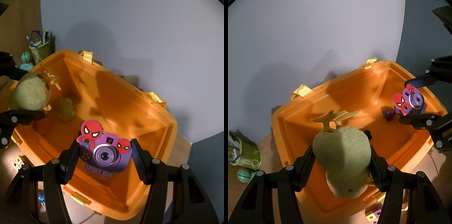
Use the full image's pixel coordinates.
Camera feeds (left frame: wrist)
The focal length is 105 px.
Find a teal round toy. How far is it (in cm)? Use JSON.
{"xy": [26, 59], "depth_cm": 31.6}
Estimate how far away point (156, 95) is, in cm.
17.4
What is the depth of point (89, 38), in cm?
24.3
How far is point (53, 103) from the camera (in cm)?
27.6
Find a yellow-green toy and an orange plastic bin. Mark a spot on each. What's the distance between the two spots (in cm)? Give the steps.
Yellow-green toy: at (66, 110), depth ≈ 26.7 cm
Orange plastic bin: at (160, 110), depth ≈ 18.2 cm
Offset across the image ≈ 21.3 cm
Depth offset = 26.7 − 18.2 = 8.5 cm
Distance = √(offset across the image² + depth offset²) = √(21.3² + 8.5²) = 22.9 cm
